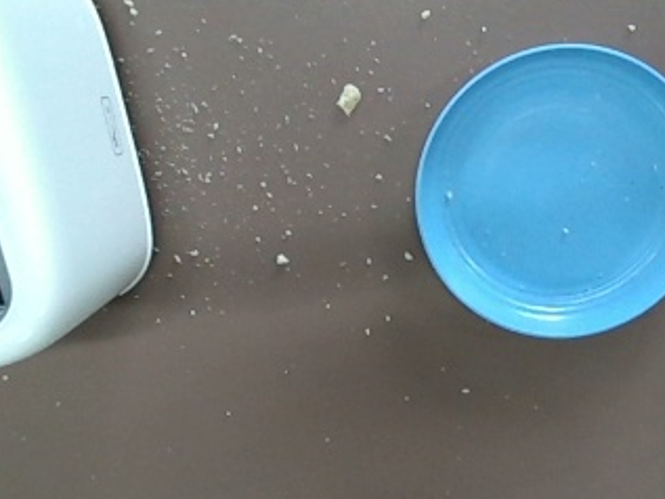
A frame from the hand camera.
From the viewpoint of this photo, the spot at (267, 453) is 0.62 m away.
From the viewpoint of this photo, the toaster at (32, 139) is 0.42 m away.
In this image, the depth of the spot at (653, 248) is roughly 0.54 m.
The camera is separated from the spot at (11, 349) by 0.44 m.
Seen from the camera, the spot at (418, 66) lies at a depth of 0.54 m.
